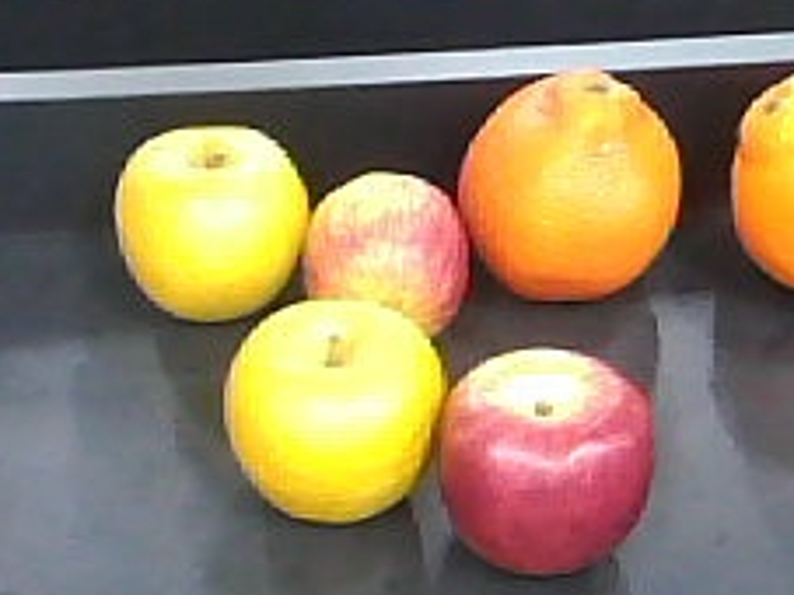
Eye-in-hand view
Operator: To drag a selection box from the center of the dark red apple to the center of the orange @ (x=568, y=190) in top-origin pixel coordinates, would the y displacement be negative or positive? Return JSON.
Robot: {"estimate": "negative"}
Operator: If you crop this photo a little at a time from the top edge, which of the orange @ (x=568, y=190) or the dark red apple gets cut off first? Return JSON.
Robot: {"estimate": "the orange"}
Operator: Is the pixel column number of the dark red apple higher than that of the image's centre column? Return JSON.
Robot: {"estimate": "yes"}
